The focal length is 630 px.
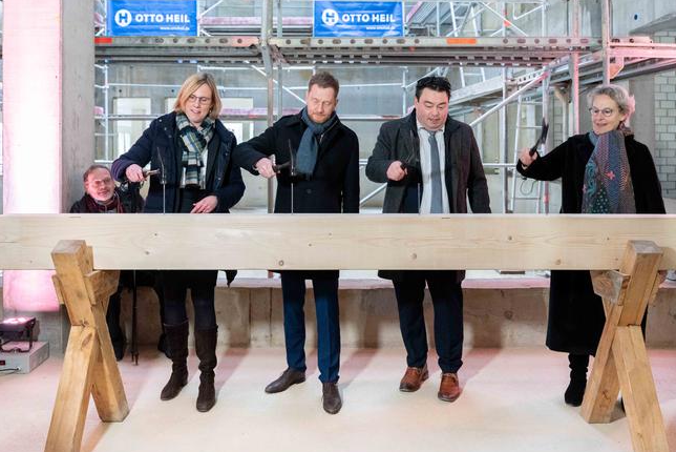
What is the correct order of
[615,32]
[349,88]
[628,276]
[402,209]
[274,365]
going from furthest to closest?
[349,88]
[615,32]
[274,365]
[402,209]
[628,276]

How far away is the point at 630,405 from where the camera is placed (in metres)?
2.23

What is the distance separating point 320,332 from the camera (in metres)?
2.93

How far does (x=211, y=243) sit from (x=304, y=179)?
2.27 ft

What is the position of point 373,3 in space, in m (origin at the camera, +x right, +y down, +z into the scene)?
(0.34, -2.14, 6.04)

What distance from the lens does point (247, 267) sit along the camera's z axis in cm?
231

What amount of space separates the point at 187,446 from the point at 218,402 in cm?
47

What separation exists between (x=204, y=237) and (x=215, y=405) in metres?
0.97

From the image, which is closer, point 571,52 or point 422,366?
point 422,366

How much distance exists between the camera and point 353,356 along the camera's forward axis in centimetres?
369

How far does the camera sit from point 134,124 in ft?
38.1

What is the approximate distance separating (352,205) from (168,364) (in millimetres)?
1426

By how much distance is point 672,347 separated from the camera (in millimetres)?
3810

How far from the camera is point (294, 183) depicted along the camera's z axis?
2.92m

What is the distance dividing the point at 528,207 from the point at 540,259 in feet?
23.4

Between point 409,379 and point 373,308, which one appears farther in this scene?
point 373,308

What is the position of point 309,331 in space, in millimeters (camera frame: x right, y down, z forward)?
(-171, 631, 3819)

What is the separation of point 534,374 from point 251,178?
8902mm

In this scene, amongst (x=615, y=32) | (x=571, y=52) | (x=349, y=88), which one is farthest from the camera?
(x=349, y=88)

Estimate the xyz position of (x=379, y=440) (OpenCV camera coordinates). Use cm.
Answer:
(17, 85, 253)

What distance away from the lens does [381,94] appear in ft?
38.5

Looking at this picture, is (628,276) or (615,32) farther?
(615,32)

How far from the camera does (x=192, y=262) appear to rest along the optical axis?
7.73 ft
